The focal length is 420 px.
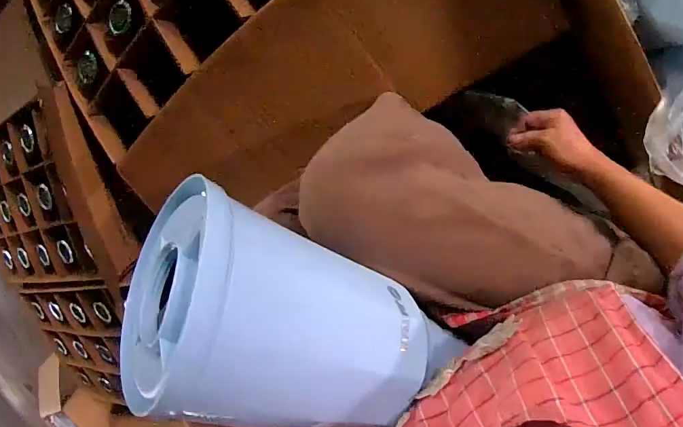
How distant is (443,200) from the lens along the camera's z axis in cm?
29.9

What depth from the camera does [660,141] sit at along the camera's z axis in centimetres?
33.3

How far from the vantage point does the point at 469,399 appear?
23.1 cm

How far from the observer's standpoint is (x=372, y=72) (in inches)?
19.29

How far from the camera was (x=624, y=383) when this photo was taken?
0.162m

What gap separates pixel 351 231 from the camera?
0.306 m

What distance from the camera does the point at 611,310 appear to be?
0.677 ft

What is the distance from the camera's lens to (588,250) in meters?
0.319
